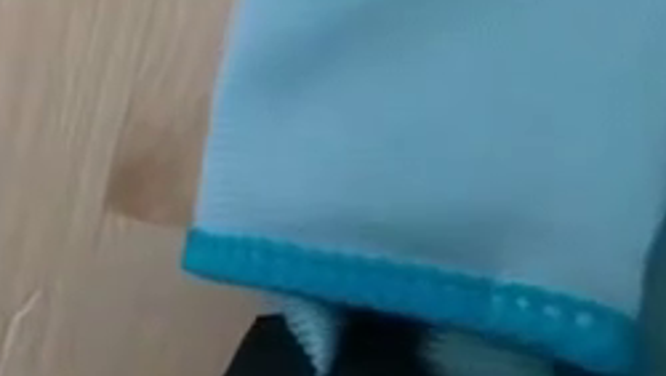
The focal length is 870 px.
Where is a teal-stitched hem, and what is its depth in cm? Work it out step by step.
Pixel: (566, 326)
Endpoints: (187, 238), (638, 347)
Size in pixels = sqrt((638 - 187)**2 + (347 - 238)**2) = 464 px
Physical size ~ 4.7 cm
Depth = focal length * physical size / size in pixels = 870 * 4.7 / 464 = 8.8 cm
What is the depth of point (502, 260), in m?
0.089
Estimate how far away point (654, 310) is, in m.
0.091
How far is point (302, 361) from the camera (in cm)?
9.3
